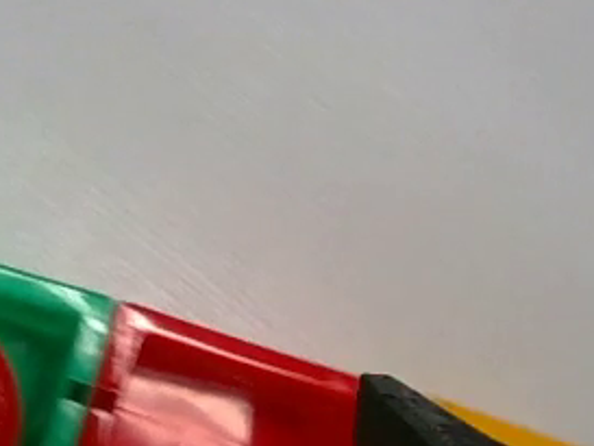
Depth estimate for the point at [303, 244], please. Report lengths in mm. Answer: 408mm
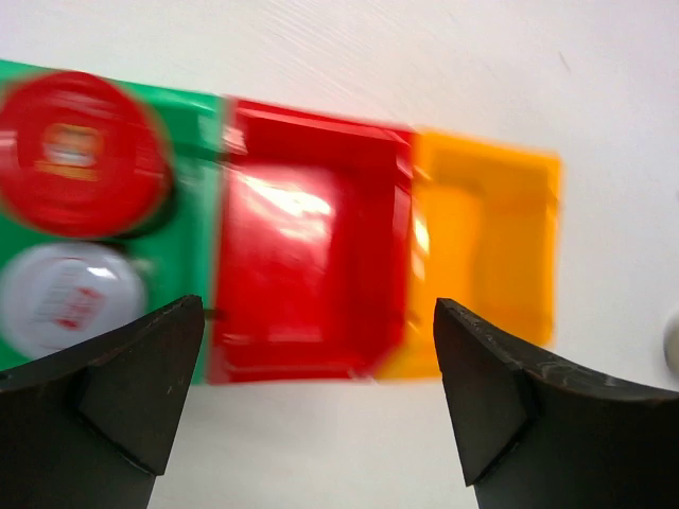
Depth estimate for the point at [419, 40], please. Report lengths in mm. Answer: 353mm
